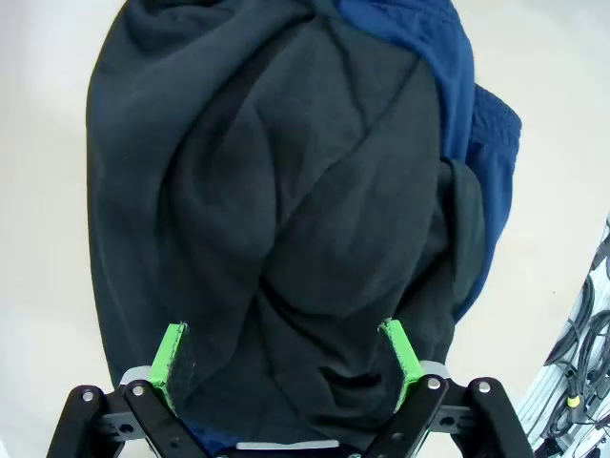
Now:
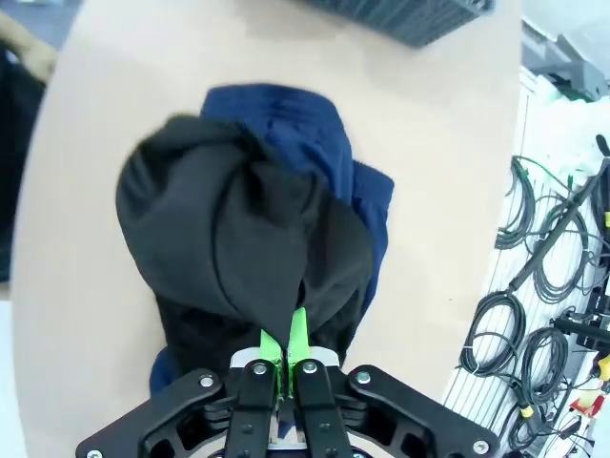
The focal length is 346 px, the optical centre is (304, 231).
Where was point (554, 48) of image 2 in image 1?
out of view
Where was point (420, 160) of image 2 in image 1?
[546, 97]
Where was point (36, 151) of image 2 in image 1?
out of view
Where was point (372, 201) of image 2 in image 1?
[496, 150]
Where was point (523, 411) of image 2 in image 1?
[570, 401]
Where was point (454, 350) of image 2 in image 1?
[541, 353]
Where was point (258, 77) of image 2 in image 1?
out of view
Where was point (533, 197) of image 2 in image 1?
out of view
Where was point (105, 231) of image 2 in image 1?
[58, 191]
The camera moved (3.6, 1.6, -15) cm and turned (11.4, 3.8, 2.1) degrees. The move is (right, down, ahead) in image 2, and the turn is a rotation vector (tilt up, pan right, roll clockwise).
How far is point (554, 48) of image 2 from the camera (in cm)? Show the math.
In image 1: out of view, so can't triangulate
Estimated depth ≈ 148.5 cm
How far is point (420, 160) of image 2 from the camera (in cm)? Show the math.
In image 1: (546, 97)
Lens distortion: too large to triangulate
Estimated depth ≈ 39.1 cm
